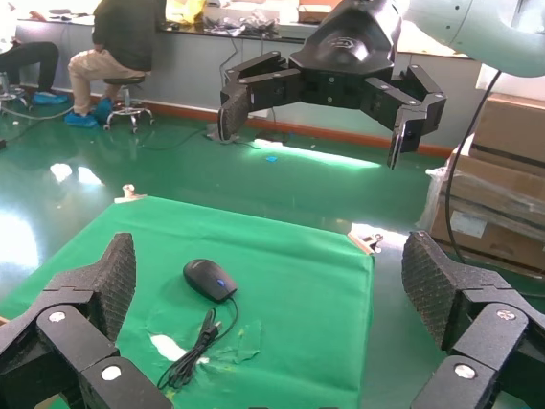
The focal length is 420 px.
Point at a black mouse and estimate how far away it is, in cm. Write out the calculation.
Position in the image: (209, 279)
Edge pixels: (190, 261), (227, 298)
Apparent size = √((227 − 190)² + (298 − 261)²) = 52 px
Physical size ≈ 9.6 cm
Depth = focal length × physical size ÷ apparent size = 420 × 9.6 ÷ 52 = 77.5 cm
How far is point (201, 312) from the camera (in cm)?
69.8
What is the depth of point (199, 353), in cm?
62.7
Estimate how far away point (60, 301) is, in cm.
11.3
